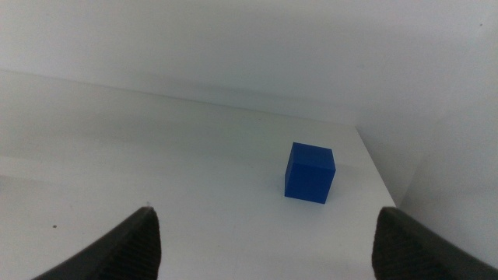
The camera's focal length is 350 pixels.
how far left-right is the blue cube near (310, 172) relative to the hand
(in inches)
About 2.4 inches right.
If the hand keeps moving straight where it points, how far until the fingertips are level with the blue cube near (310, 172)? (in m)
Still 0.261 meters.
